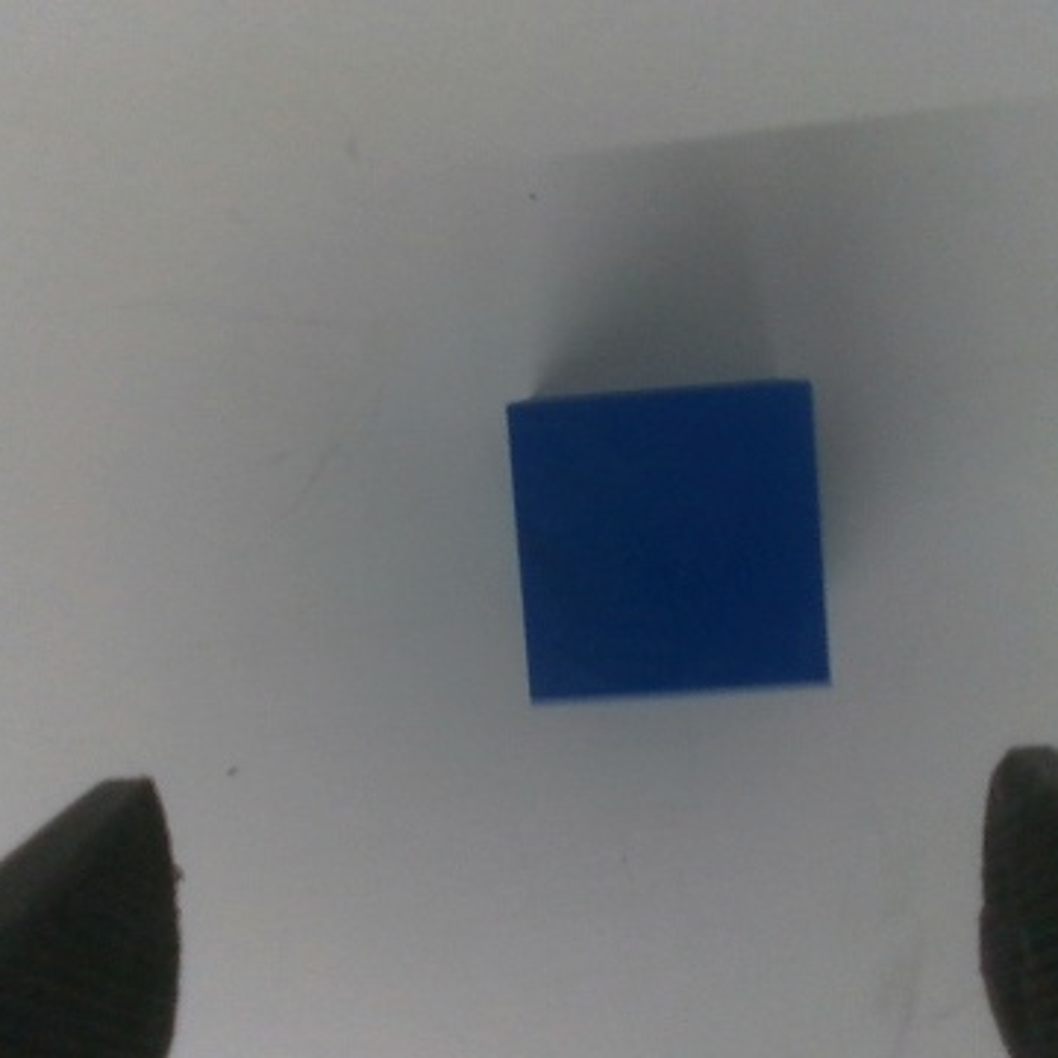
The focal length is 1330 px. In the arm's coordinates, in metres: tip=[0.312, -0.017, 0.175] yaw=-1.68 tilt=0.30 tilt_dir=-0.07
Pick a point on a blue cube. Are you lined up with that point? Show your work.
Blue cube: pixel (671, 545)
Where the gripper would land: (584, 704)
Error right in the picture: about 0.014 m
Error up in the picture: about 0.024 m
Picture right, in the arm's axes = (cos(yaw), sin(yaw)) = (cos(-1.68), sin(-1.68)) = (-0.109, -0.994)
Picture up, in the arm's axes = (-sin(yaw), cos(yaw)) = (0.994, -0.109)
Move = error right * picture right + error up * picture up = 0.014 * (-0.109, -0.994) + 0.024 * (0.994, -0.109) = (0.022, -0.017) m
New position = tip + move = (0.312, -0.017) + (0.022, -0.017) = (0.334, -0.034) m
Length of the move = sqrt(0.022^2 + (-0.017)^2) = 0.028 m
Lined up (within 0.02 m)? 0.028 >= 0.02, so no
